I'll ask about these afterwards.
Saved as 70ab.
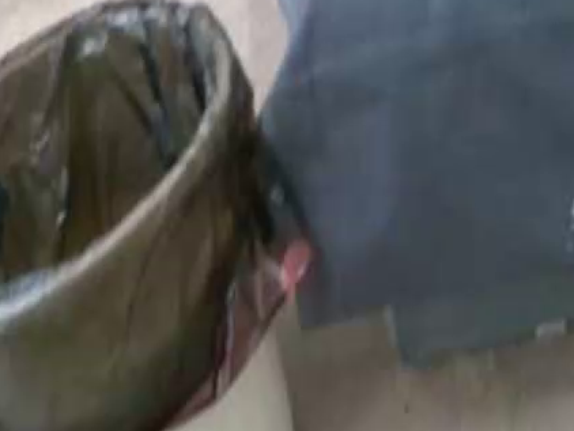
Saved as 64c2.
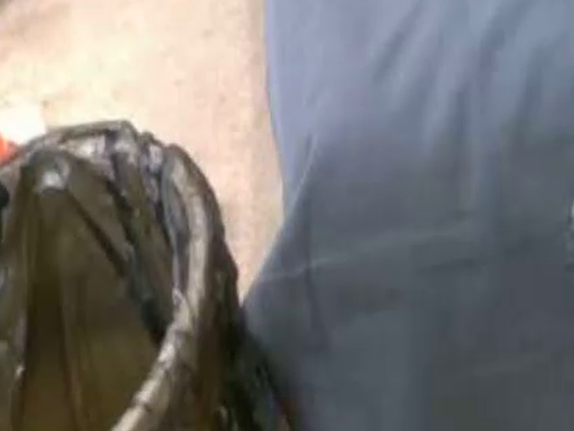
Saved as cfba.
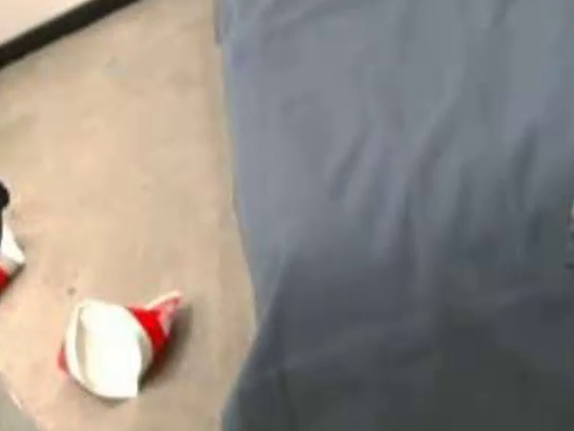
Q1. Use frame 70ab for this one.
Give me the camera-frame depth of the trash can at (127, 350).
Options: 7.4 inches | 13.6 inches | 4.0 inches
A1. 13.6 inches

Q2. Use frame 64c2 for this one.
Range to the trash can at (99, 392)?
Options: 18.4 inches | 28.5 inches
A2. 18.4 inches

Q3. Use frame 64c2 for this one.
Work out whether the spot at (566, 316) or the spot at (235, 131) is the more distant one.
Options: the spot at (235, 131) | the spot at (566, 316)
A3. the spot at (235, 131)

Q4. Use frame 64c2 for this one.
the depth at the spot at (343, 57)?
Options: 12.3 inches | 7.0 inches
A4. 12.3 inches

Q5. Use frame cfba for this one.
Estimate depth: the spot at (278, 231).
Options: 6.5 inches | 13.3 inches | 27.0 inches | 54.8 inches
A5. 13.3 inches

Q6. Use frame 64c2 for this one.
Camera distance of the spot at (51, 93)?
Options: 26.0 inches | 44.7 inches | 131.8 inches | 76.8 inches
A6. 44.7 inches

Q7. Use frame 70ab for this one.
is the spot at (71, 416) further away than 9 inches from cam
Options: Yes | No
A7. Yes

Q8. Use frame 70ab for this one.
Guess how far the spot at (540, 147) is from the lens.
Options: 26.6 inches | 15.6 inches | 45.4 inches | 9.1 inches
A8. 15.6 inches

